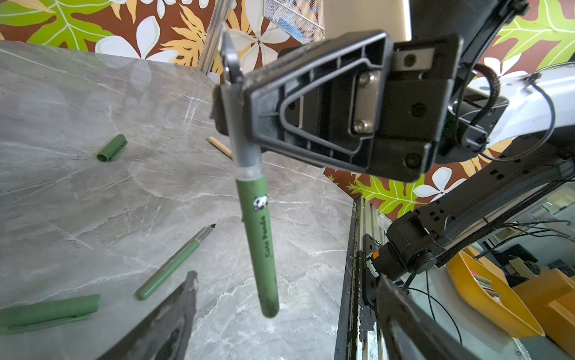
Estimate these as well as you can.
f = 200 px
(1) From the camera's view, which of the two is not the rightmost: the green cap located at 112,148 or the dark green pen located at 258,237?
A: the green cap
B: the dark green pen
Solution: A
(2) Seen from the camera, which direction should I sweep my arm to get from the green cap located at 112,148 over to the dark green pen located at 258,237: left or right?
A: right
B: left
Solution: A
(3) To touch the dark green pen located at 258,237, would the camera have to travel farther than the green cap located at 112,148 is from it?
A: no
B: yes
Solution: A
